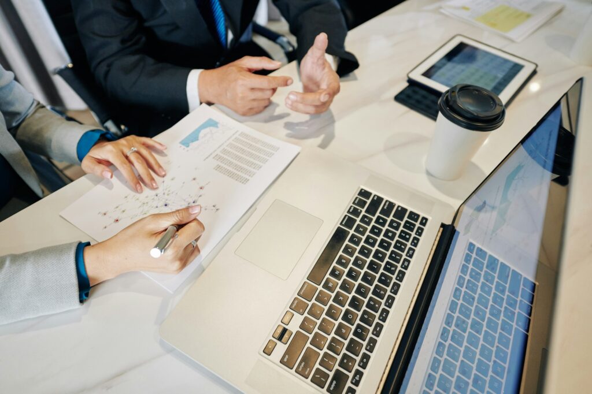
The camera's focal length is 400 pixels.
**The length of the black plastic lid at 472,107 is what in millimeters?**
81 millimetres.

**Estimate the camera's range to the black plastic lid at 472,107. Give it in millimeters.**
481 millimetres.

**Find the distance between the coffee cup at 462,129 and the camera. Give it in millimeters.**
490 millimetres.

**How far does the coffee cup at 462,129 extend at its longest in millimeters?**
124 millimetres.

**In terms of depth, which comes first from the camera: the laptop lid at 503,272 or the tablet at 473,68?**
The laptop lid.

